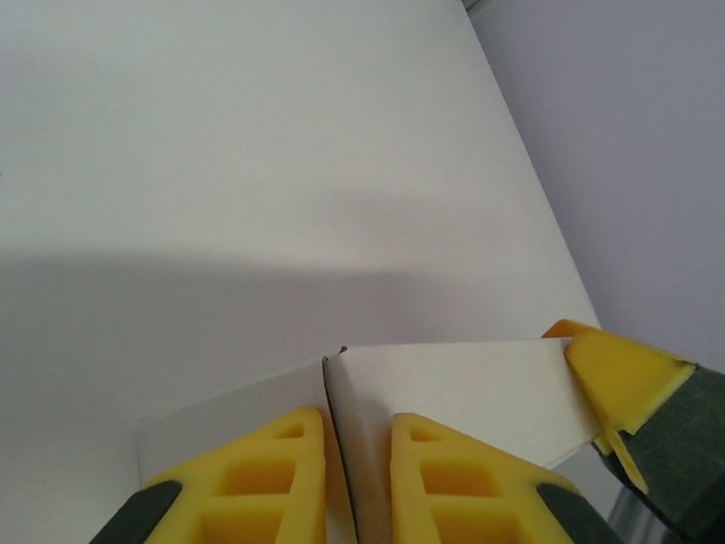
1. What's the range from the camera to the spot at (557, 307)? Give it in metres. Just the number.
0.460
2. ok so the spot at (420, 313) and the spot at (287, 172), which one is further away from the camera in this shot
spot at (420, 313)
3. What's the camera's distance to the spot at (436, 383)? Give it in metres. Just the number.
0.108
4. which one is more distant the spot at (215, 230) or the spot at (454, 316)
spot at (454, 316)
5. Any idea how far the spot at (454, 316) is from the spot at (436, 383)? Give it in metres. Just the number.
0.209
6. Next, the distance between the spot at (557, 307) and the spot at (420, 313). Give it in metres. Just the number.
0.244
